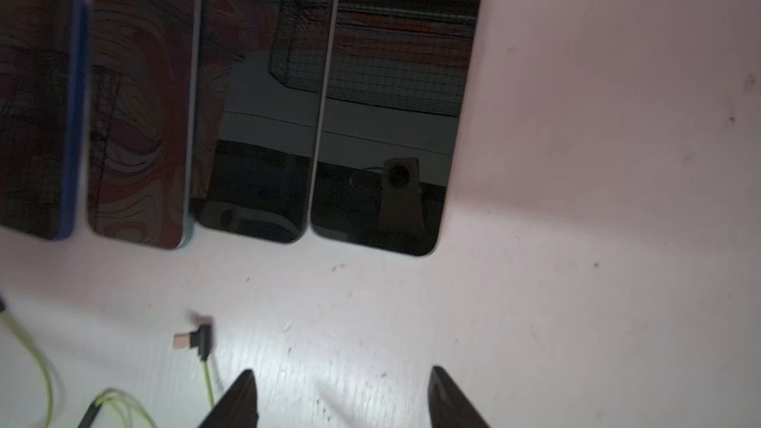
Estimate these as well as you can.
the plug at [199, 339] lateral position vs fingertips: left: 91 millimeters
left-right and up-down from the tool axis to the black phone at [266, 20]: left: 44 millimeters / up: 99 millimeters
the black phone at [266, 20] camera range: 168 millimeters
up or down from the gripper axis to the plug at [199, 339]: down
